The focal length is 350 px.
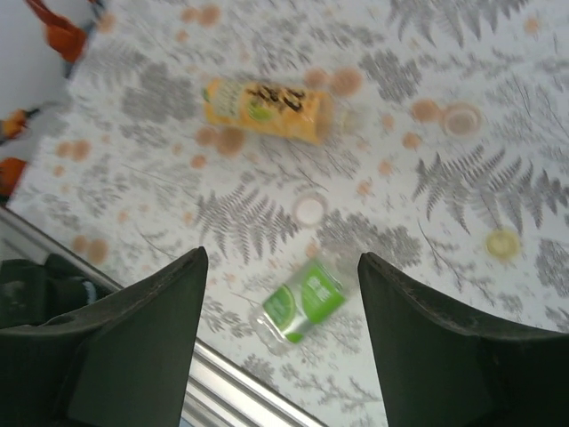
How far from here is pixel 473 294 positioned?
14.12 inches

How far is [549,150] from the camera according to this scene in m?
0.361

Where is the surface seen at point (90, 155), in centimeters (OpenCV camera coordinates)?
(-32.4, -9.4, 57.5)

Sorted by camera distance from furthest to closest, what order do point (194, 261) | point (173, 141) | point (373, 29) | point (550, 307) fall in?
point (173, 141) > point (373, 29) > point (550, 307) > point (194, 261)

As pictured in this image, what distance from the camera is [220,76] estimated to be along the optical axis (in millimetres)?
517

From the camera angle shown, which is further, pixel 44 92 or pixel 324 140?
pixel 44 92

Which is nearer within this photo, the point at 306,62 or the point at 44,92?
the point at 306,62

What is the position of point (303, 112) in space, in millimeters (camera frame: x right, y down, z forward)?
(20, -112, 394)

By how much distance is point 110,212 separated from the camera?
0.537 metres

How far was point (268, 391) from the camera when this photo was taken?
407 millimetres

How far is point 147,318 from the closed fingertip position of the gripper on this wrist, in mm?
72

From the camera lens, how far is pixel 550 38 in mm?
381

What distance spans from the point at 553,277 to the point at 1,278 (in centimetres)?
58.9

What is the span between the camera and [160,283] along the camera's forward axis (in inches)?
4.01

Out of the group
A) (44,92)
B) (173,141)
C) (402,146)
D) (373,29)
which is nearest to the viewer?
(402,146)

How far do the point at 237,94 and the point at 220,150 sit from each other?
3.72 inches

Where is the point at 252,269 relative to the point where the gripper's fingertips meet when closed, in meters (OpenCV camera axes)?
(-0.040, 0.053, 0.294)

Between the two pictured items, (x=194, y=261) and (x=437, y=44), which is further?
(x=437, y=44)

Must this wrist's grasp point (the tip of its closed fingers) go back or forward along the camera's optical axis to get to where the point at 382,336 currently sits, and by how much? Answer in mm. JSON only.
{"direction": "back", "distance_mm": 37}

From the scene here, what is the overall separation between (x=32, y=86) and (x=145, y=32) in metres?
0.245

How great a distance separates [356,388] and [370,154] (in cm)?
26.6

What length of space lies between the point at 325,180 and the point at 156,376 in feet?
1.188

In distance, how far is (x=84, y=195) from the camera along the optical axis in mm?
561

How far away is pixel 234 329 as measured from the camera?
1.428 ft

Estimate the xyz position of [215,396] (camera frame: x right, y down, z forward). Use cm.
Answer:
(-8.7, 22.6, 42.7)

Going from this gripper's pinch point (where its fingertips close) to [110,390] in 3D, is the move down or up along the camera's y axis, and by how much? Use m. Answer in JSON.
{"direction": "down", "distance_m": 0.016}

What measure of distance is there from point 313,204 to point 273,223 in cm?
5.7
